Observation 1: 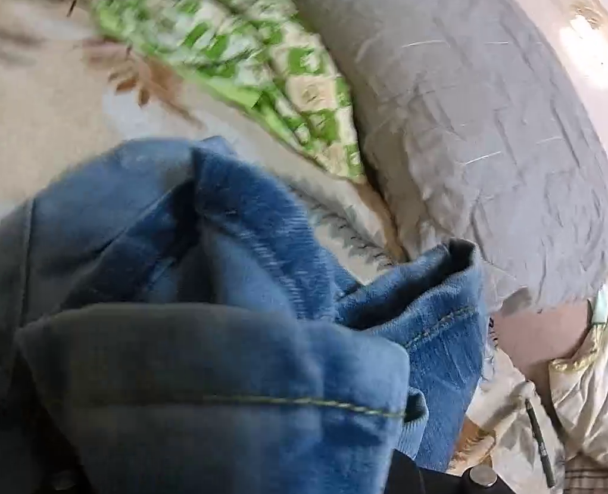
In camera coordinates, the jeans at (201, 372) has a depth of 7 cm.
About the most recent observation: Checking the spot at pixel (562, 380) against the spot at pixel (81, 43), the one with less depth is the spot at pixel (81, 43).
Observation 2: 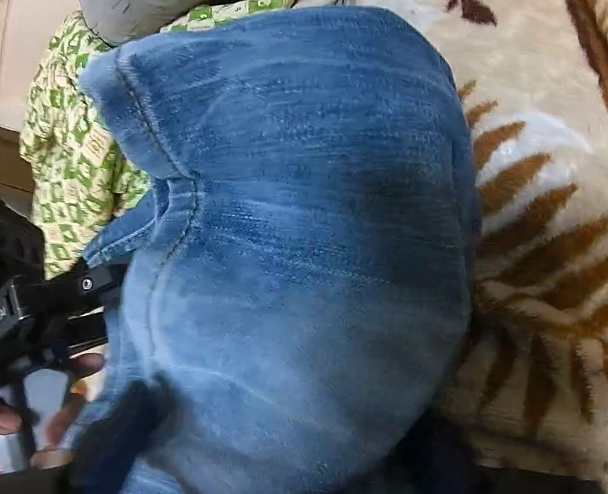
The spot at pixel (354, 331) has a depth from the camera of 8 cm.
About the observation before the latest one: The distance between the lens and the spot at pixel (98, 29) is 27 cm.
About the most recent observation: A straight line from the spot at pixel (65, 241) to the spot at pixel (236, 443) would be 63 cm long.
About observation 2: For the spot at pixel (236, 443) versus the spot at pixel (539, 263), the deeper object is the spot at pixel (539, 263).
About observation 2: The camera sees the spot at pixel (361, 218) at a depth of 9 cm.
